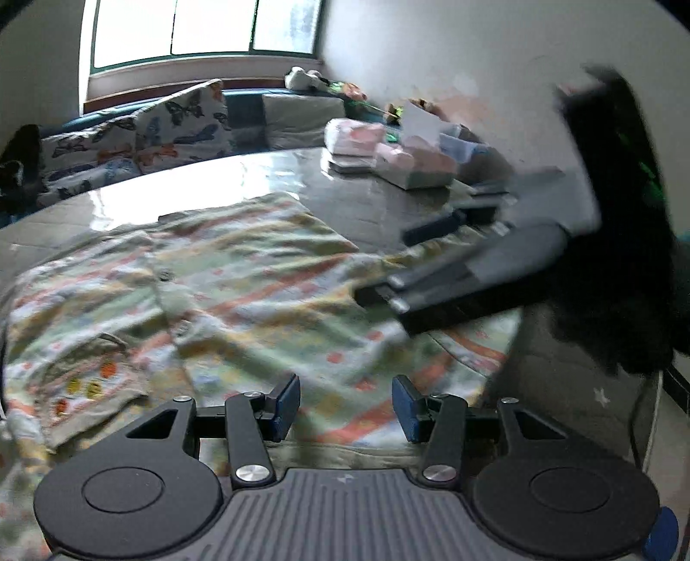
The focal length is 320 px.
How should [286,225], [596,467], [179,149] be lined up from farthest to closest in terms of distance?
1. [179,149]
2. [286,225]
3. [596,467]

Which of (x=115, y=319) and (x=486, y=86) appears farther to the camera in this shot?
(x=486, y=86)

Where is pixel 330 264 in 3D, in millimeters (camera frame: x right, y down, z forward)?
(-15, -34, 270)

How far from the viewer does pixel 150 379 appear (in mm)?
161

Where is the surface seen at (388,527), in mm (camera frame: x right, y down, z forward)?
(7, 39, 47)

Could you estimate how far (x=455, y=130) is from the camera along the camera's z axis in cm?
155.0

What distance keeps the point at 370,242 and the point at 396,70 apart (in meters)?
2.324

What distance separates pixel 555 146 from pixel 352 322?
1.792 metres

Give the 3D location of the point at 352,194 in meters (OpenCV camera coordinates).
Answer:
(0.006, -0.152, 0.426)

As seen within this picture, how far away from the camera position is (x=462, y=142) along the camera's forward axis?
151.7 cm

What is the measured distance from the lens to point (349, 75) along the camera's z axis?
2.264 meters

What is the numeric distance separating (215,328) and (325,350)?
0.074 m

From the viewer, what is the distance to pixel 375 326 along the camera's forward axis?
0.217 m

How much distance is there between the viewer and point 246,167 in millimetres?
476

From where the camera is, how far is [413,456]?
14.1cm

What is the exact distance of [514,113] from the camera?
1416 millimetres

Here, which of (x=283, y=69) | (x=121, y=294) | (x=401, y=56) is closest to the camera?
(x=121, y=294)

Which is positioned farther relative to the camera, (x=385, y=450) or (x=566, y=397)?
(x=566, y=397)

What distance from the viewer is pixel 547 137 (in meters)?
1.325

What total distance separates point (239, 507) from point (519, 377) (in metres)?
0.214

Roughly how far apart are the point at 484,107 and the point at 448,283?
6.553ft

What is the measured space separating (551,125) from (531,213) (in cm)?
177.6

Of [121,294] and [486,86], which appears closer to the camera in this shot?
[121,294]
